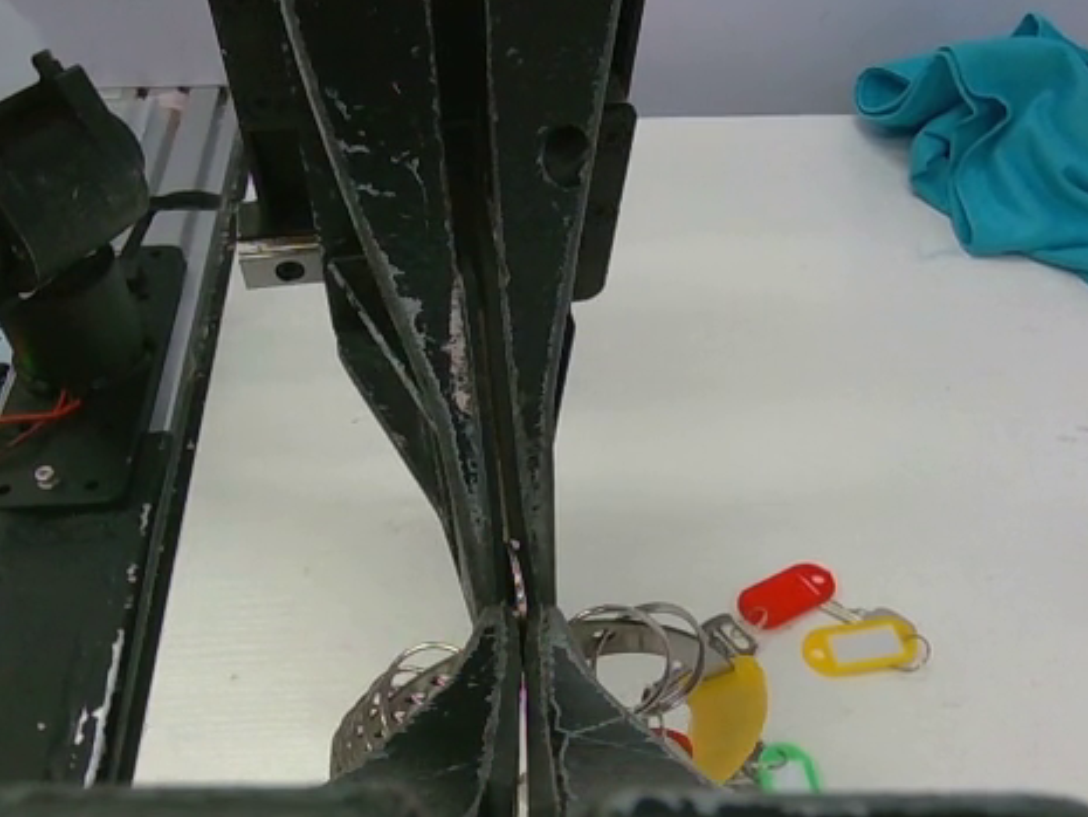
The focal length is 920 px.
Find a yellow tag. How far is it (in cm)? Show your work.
Pixel: (878, 644)
Edges: (806, 655), (917, 636)
Apparent size = √((917 - 806)² + (655 - 636)²) = 113 px
Real size ≈ 4.9 cm
Depth = focal length × real size / apparent size = 920 × 4.9 / 113 = 39.9 cm
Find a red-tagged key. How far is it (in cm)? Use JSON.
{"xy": [789, 593], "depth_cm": 39.9}
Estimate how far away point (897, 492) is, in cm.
44.2
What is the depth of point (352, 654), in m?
0.380
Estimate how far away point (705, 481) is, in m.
0.443
